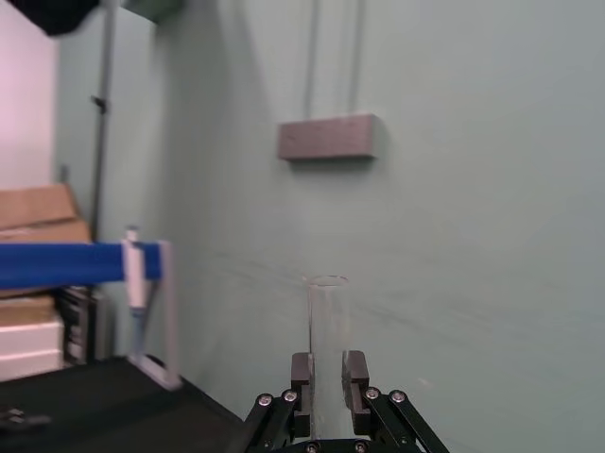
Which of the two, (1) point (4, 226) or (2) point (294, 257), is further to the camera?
(1) point (4, 226)

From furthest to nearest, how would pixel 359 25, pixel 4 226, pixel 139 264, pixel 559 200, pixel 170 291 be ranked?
pixel 4 226, pixel 359 25, pixel 170 291, pixel 139 264, pixel 559 200

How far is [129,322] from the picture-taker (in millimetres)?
1574

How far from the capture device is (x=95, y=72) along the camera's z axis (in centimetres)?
185.6

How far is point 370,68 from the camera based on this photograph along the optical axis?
2.621 ft

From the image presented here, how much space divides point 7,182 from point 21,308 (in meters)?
1.07

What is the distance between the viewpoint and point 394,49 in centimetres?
76.2

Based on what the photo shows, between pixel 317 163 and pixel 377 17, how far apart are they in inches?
13.29

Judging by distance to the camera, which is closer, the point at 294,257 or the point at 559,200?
the point at 559,200

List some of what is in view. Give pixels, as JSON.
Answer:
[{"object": "test tube", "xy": [328, 330]}]

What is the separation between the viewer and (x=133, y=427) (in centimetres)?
58.2

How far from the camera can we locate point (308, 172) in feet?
2.99

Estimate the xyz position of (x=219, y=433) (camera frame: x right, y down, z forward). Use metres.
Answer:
(-0.137, 0.319, 0.585)

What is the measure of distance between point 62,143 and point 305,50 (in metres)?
1.89

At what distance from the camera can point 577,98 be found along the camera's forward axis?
1.846 feet

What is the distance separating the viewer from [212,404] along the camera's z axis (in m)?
0.67

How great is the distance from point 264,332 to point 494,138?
0.73 m

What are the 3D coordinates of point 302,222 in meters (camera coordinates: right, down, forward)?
(-0.008, -0.025, 0.923)
